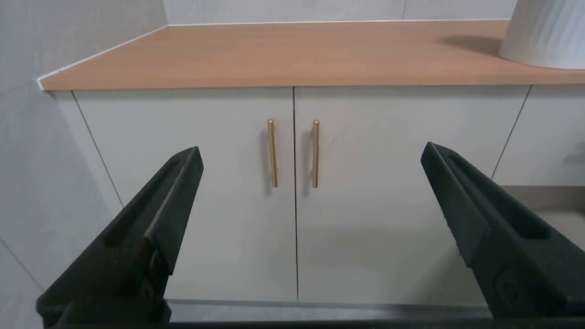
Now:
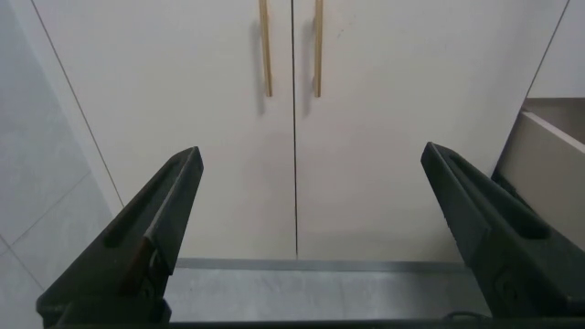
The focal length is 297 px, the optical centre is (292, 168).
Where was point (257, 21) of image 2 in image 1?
[265, 130]
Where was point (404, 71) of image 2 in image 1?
[388, 166]
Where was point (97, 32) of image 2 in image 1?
[130, 135]
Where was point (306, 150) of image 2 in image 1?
[306, 220]
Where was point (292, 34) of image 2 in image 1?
[293, 139]
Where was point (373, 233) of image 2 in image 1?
[364, 281]
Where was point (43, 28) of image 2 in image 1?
[86, 132]
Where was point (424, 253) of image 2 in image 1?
[410, 297]
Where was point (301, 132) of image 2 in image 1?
[301, 208]
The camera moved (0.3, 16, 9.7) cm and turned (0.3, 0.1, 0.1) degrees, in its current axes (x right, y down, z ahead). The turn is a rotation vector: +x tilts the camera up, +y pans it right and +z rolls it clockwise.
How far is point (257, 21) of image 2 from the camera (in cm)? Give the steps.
In image 1: (265, 130)
Lens distortion: small
With the camera's turn undone = (265, 130) rotated by (-0.3, -0.1, -0.1) degrees = (264, 132)
Shift in y = 132 - 21 = 111 px
Pixels from centre = 132 - 168 = -36 px
Depth = (focal length * move down - pixels from centre * move ahead) / shift = (297 * 16 - (-36) * 9.7) / 111 = (4752 - (-349.2)) / 111 = 5101.2 / 111 = 46.0 cm
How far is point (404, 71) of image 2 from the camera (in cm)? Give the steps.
In image 1: (388, 166)
Lens distortion: small
With the camera's turn undone = (388, 166) rotated by (-0.3, -0.1, -0.1) degrees = (387, 167)
Shift in y = 167 - 71 = 96 px
Pixels from centre = 167 - 168 = -1 px
Depth = (focal length * move down - pixels from centre * move ahead) / shift = (297 * 16 - (-1) * 9.7) / 96 = (4752 - (-9.7)) / 96 = 4761.7 / 96 = 49.6 cm
